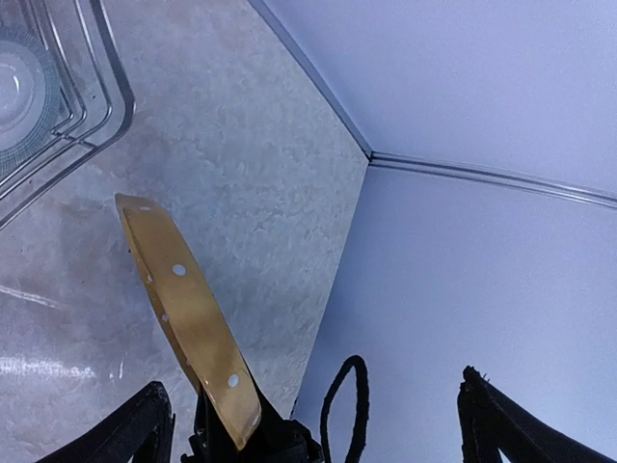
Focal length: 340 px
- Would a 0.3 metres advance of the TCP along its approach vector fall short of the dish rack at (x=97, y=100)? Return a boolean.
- false
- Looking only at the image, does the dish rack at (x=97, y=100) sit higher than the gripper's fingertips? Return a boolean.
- true
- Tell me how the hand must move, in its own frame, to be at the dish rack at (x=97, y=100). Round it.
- left: 0.19 metres; up: 0.08 metres; forward: 0.22 metres
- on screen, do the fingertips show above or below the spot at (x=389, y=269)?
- below
